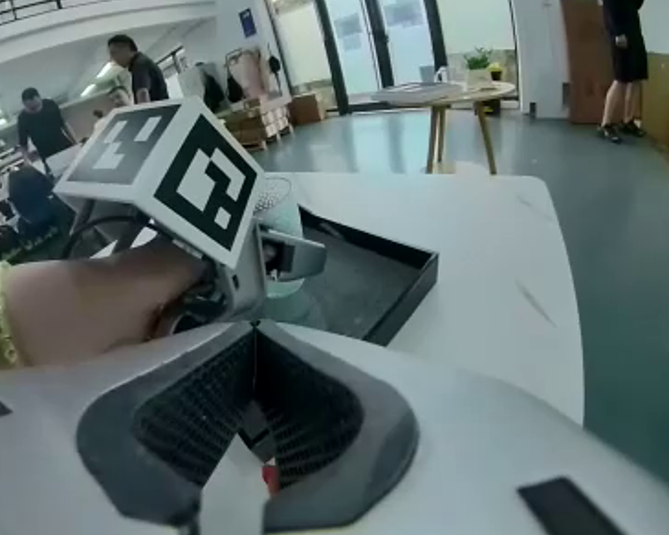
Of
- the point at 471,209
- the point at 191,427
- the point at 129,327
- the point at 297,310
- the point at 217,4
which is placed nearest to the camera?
the point at 191,427

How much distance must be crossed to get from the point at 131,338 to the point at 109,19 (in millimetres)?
4737

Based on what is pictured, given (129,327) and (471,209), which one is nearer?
(129,327)

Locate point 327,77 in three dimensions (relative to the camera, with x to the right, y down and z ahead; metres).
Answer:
(0.030, -2.792, 3.566)

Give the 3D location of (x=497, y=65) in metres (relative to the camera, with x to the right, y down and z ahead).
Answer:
(1.997, -2.062, 2.530)

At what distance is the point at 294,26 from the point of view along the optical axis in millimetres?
3174

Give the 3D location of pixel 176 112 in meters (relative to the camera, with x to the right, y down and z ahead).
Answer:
(-0.071, -0.070, 0.099)

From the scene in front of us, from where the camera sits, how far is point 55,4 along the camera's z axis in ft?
4.178

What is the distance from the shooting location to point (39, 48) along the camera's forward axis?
139.4 centimetres

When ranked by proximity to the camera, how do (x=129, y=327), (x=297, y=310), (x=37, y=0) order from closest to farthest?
(x=129, y=327), (x=297, y=310), (x=37, y=0)

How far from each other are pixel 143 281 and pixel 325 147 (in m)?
3.080

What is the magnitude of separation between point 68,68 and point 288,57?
12.062 ft

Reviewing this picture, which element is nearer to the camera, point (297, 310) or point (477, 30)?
point (297, 310)

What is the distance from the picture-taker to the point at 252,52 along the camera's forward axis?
3367 millimetres

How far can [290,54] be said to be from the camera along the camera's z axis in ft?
11.497

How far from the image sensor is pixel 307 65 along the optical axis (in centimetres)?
354.0

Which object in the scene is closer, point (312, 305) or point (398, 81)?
point (312, 305)

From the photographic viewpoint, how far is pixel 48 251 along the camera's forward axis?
6.702 feet

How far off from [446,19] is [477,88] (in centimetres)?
269.0

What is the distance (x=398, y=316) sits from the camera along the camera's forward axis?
0.796 ft

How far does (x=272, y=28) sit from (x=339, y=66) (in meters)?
1.330

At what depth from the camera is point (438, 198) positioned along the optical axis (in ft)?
1.284

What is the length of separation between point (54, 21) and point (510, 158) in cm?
531.4
